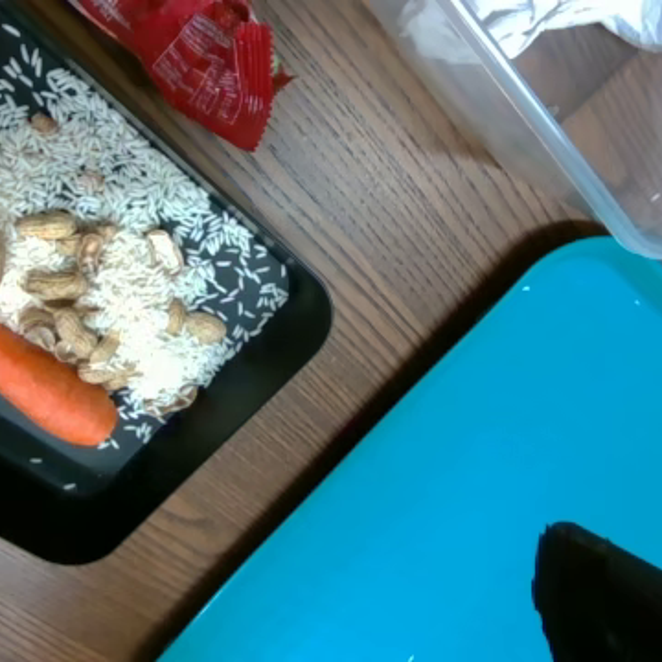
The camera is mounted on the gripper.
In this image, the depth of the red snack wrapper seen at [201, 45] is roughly 21.1cm.
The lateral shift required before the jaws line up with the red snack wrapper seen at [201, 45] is 1.8cm to the left.
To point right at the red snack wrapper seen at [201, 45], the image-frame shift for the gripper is up.
